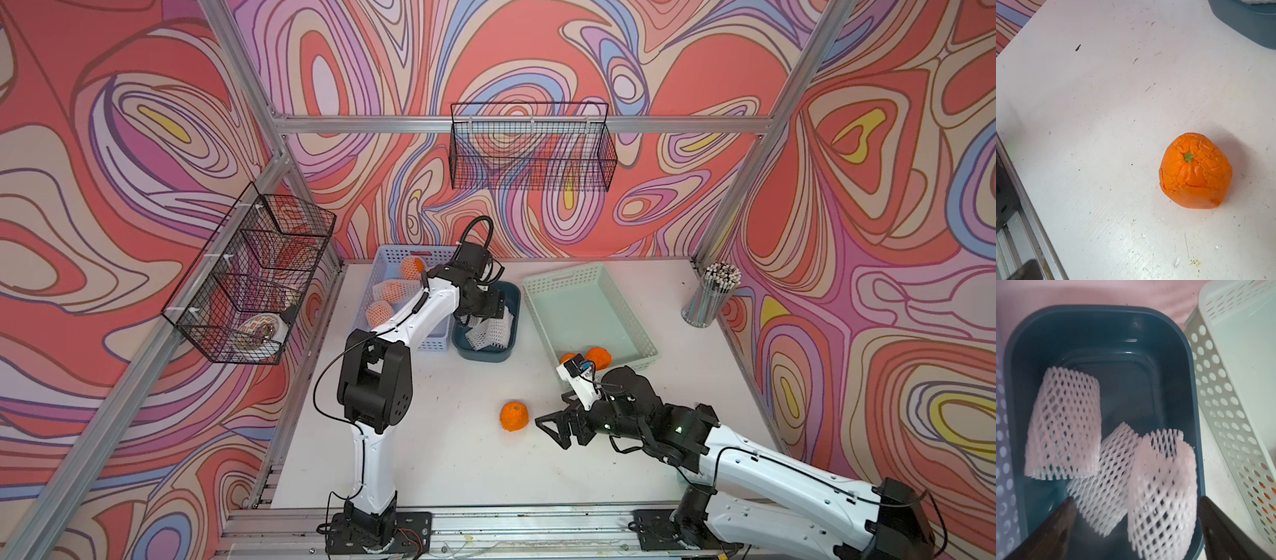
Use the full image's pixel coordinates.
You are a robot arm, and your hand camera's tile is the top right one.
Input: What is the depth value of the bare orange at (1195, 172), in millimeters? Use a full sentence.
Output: The z-distance from the camera to the bare orange at (1195, 172) is 206 millimetres.
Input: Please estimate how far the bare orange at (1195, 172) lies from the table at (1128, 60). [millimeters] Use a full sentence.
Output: Taking depth into account, the bare orange at (1195, 172) and the table at (1128, 60) are 226 millimetres apart.
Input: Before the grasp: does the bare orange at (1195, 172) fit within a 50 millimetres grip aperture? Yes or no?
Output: no
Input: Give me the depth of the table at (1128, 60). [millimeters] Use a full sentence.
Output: The table at (1128, 60) is at a depth of 374 millimetres.
